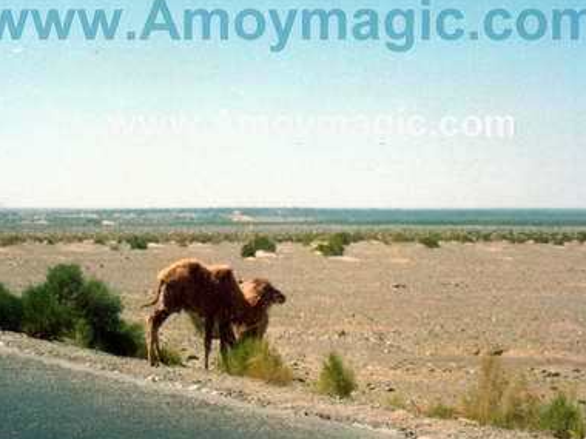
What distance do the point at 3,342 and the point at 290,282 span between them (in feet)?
86.0

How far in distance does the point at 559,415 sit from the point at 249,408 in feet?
12.1

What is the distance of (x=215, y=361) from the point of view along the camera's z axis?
61.2 feet

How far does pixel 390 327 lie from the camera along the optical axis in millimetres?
27763

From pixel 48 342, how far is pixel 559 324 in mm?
15229

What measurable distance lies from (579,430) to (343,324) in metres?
16.3

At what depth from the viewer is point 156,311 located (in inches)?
637

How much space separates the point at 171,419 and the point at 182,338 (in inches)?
489

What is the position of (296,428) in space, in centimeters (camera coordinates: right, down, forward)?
(4, 223, 1096)

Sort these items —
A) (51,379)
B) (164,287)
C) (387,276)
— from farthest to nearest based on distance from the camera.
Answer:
(387,276), (164,287), (51,379)

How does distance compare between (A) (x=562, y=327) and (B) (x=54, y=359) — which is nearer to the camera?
(B) (x=54, y=359)

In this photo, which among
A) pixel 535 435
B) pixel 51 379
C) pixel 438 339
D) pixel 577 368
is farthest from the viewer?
pixel 438 339

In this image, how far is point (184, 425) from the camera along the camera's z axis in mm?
10885

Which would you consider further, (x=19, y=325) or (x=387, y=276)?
(x=387, y=276)

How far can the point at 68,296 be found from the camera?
2092 cm

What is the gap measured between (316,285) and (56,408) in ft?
102

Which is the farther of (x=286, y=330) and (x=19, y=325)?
(x=286, y=330)

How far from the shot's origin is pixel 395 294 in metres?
38.1

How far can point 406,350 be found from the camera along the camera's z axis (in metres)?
23.2

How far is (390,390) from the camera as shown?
687 inches

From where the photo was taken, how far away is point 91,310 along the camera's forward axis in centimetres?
2029

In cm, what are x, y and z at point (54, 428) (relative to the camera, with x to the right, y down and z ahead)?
(-242, 213, 1049)

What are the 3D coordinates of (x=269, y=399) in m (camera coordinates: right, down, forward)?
(-0.30, 2.29, 13.14)
